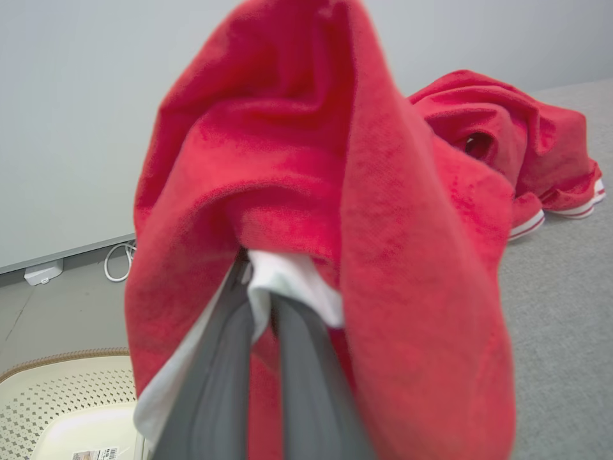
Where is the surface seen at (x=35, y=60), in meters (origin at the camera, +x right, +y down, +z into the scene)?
(-0.509, -0.322, 0.510)

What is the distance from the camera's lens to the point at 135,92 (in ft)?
1.974

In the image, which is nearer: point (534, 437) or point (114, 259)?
point (534, 437)

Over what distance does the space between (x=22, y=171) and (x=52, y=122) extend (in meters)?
0.146

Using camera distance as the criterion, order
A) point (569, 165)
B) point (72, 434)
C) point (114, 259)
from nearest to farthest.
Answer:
1. point (569, 165)
2. point (72, 434)
3. point (114, 259)

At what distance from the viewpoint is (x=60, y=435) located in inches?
18.90

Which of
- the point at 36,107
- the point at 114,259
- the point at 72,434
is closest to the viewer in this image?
the point at 72,434

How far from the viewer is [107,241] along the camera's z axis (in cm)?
78.3

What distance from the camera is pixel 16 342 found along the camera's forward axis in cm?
64.1

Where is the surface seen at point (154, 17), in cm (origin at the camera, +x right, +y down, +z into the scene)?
(-28.3, -39.7, 53.8)

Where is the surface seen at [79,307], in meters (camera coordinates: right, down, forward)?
(-0.568, 0.196, 0.711)

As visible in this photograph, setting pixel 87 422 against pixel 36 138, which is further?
pixel 36 138

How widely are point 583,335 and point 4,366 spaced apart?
0.951 meters

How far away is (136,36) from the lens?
54.6cm

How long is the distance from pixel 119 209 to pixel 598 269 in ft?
2.808

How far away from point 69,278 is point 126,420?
0.497 m

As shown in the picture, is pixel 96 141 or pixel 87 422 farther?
pixel 96 141

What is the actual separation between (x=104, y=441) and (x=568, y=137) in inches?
28.07

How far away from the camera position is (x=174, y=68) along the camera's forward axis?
59.8 cm

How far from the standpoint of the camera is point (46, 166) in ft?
2.051

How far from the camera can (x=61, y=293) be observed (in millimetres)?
748

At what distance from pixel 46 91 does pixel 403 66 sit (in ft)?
2.525

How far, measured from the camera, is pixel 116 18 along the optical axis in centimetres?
51.9
